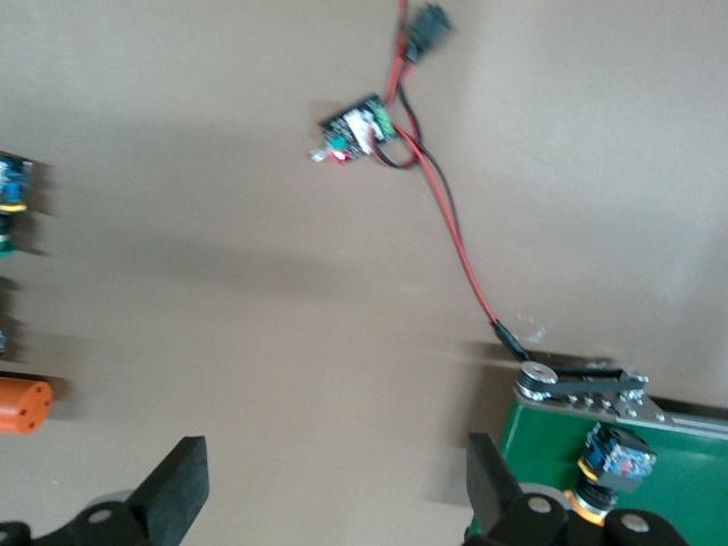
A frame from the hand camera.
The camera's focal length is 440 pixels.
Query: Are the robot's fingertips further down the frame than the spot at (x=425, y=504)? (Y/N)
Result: N
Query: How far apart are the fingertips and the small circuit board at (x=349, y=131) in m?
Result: 0.24 metres
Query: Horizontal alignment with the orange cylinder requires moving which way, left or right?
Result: left
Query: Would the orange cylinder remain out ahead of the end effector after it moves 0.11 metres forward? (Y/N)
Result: Y
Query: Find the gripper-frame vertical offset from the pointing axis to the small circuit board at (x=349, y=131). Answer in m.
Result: up 0.16 metres
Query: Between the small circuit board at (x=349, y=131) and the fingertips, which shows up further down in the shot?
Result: the fingertips
